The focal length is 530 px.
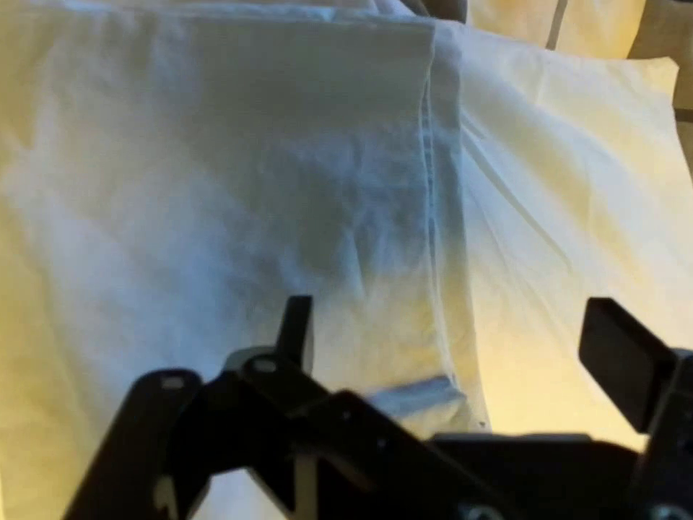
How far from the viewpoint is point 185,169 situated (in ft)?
0.653

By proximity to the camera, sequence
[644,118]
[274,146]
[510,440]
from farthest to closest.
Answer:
[644,118]
[274,146]
[510,440]

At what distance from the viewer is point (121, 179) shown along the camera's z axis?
0.191 metres

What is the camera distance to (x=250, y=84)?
0.673 ft

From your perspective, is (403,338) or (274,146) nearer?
(274,146)

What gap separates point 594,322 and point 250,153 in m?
0.136

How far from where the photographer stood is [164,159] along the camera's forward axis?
196 millimetres

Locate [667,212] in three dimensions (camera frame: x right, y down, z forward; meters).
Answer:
(0.204, -0.030, 0.337)

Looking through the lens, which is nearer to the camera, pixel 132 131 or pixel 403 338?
pixel 132 131

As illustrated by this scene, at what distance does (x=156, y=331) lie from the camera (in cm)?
19.1

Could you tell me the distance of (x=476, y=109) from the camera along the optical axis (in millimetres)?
286

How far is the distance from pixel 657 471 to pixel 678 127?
0.422m

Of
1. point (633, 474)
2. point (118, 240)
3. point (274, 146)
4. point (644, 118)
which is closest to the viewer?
point (633, 474)

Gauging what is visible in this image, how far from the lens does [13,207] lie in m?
0.178

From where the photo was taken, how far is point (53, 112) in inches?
7.12

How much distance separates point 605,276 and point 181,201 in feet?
0.750

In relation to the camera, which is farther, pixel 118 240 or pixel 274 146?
pixel 274 146

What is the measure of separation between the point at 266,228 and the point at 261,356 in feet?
0.326

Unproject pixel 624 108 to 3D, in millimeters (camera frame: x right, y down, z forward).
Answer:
(184, -100, 352)

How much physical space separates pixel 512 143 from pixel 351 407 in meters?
0.232

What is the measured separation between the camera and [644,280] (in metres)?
0.306

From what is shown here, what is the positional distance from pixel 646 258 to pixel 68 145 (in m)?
0.301

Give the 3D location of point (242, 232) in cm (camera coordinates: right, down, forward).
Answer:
(-4.1, -1.1, 20.8)
